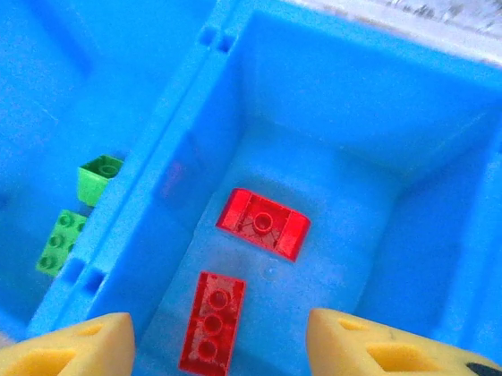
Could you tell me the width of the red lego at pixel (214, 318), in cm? 3.1 cm
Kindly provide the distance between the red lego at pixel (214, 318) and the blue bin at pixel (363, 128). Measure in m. 0.162 m
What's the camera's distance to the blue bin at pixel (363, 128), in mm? 236 mm
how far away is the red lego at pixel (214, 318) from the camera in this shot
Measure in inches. 9.1 in
